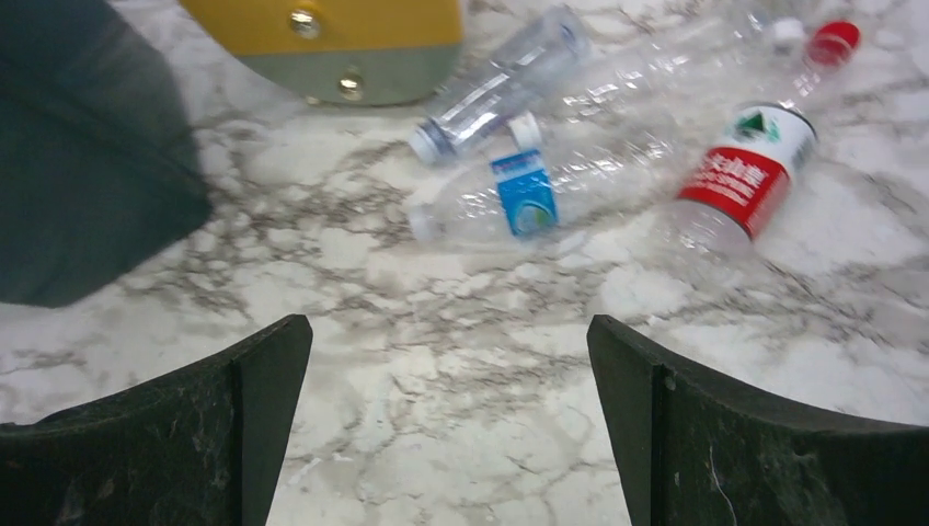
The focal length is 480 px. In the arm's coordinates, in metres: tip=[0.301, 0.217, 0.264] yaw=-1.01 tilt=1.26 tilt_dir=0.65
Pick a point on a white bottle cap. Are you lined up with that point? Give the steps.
White bottle cap: pixel (421, 143)
Going straight down, the gripper lands at: (543, 400)
Gap right in the picture ≈ -0.084 m
Gap up in the picture ≈ 0.212 m
Picture right, in the arm's axes = (cos(yaw), sin(yaw)) = (cos(-1.01), sin(-1.01)) = (0.532, -0.847)
Picture up, in the arm's axes = (-sin(yaw), cos(yaw)) = (0.847, 0.532)
Move = gap right * picture right + gap up * picture up = -0.084 * (0.532, -0.847) + 0.212 * (0.847, 0.532) = (0.135, 0.184) m
Goal = tip + move = (0.301, 0.217) + (0.135, 0.184) = (0.436, 0.401) m
Distance to move = sqrt(0.135^2 + 0.184^2) = 0.228 m
Lined up (within 0.02 m)? 0.228 >= 0.02, so no
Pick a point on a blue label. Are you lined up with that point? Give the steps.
Blue label: pixel (524, 185)
Going straight down, the gripper lands at: (543, 400)
Gap right in the picture ≈ 0.005 m, after correcting for the viewing angle (in raw pixels, the point is left of the landing spot)
Gap up in the picture ≈ 0.148 m
Picture right, in the arm's axes = (cos(yaw), sin(yaw)) = (cos(-1.01), sin(-1.01)) = (0.532, -0.847)
Picture up, in the arm's axes = (-sin(yaw), cos(yaw)) = (0.847, 0.532)
Move = gap right * picture right + gap up * picture up = 0.005 * (0.532, -0.847) + 0.148 * (0.847, 0.532) = (0.128, 0.075) m
Goal = tip + move = (0.301, 0.217) + (0.128, 0.075) = (0.429, 0.292) m
Distance to move = sqrt(0.128^2 + 0.075^2) = 0.148 m
Lined up (within 0.02 m)? 0.148 >= 0.02, so no
